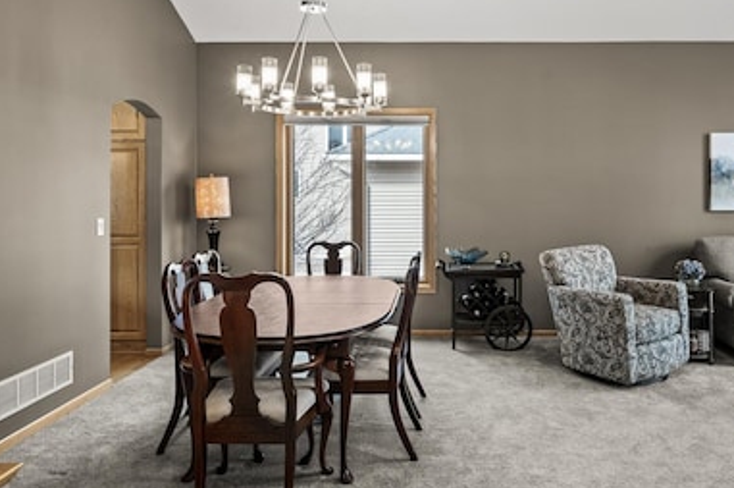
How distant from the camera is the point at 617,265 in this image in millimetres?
5709

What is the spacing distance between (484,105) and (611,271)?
1.91m

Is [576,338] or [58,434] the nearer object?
[58,434]

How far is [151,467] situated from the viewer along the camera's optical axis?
10.5 ft

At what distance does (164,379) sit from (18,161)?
186 centimetres

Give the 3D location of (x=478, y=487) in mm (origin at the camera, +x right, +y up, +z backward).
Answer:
(514, -1085, -2861)

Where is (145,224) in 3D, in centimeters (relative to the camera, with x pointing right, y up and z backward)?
(-186, 18, -550)

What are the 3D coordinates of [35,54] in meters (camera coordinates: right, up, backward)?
(-1.89, 1.10, -3.70)

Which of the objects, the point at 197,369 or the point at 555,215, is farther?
the point at 555,215

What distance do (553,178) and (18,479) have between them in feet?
15.0

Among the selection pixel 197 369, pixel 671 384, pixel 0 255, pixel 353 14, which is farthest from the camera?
pixel 353 14

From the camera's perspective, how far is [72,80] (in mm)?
4066

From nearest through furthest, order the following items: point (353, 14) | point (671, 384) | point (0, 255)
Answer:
point (0, 255) < point (671, 384) < point (353, 14)

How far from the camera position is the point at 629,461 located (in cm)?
307

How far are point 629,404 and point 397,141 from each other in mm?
3157

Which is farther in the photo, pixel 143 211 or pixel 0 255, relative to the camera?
pixel 143 211

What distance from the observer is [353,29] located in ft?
18.6

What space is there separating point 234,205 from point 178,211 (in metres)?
0.58

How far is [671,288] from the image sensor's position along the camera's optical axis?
4.65m

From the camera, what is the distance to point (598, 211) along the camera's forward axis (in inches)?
225

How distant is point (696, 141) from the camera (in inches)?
219

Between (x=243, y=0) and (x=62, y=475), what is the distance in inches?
154

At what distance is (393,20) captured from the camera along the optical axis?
553 cm
